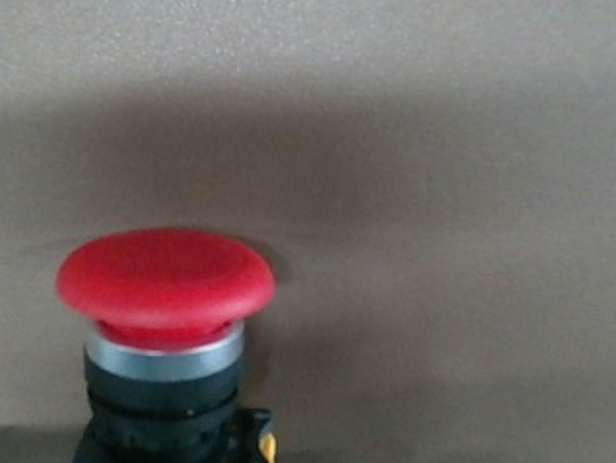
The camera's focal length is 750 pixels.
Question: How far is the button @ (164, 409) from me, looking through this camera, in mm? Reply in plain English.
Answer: The button @ (164, 409) appears at a camera distance of 135 millimeters.

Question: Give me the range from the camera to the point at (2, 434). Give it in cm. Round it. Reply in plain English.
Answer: Relative to the camera, the point at (2, 434) sits at a depth of 16 centimeters.

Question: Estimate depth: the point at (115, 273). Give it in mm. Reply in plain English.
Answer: The point at (115, 273) appears at a camera distance of 135 millimeters.

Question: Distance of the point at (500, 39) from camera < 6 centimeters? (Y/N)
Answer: N

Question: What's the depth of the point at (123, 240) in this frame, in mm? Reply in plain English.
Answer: The point at (123, 240) has a depth from the camera of 146 millimeters.

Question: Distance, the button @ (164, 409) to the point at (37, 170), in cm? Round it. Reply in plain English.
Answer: A string stretched from the button @ (164, 409) to the point at (37, 170) would measure 5 centimeters.

